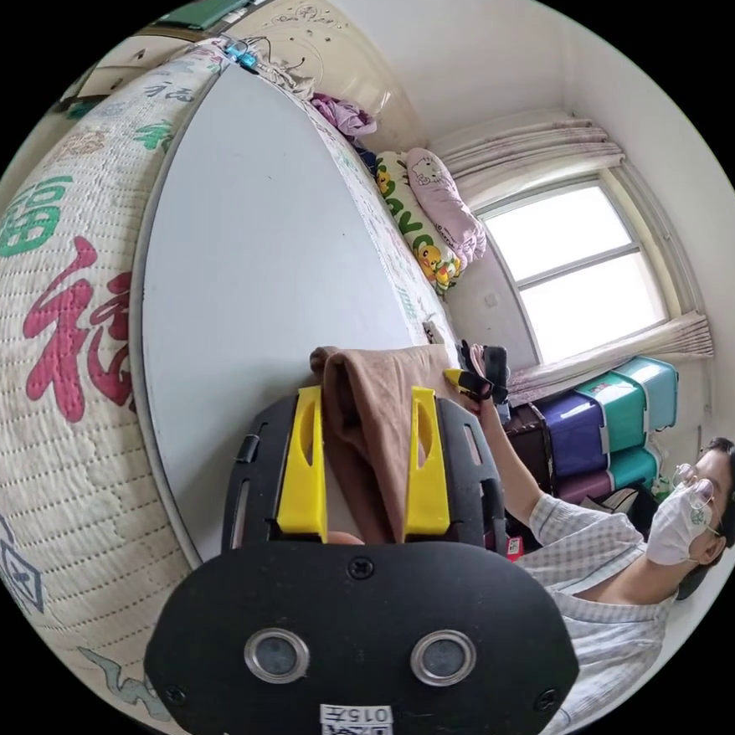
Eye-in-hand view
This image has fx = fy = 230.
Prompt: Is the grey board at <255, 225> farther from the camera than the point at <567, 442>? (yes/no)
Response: no

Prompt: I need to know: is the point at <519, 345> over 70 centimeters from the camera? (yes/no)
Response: yes

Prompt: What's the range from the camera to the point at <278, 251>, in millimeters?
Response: around 218 millimeters

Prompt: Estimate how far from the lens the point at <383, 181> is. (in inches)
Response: around 49 inches

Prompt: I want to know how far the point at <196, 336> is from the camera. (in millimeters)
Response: around 119 millimeters

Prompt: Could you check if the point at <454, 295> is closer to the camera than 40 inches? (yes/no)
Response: no

